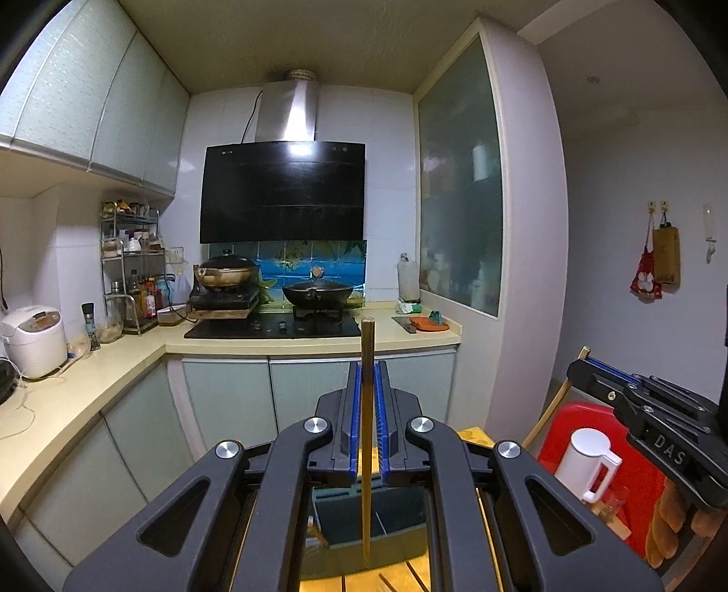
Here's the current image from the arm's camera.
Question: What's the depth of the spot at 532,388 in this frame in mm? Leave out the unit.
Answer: 902

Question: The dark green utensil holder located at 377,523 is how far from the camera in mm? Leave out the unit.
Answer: 284

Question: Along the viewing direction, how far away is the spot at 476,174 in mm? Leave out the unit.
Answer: 927

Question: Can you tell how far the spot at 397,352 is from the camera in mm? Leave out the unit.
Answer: 1065

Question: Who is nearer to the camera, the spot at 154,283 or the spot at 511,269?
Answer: spot at 511,269

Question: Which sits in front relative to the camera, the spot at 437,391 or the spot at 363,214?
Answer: spot at 437,391

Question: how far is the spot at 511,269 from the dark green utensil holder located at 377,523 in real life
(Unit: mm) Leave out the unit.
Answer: 783

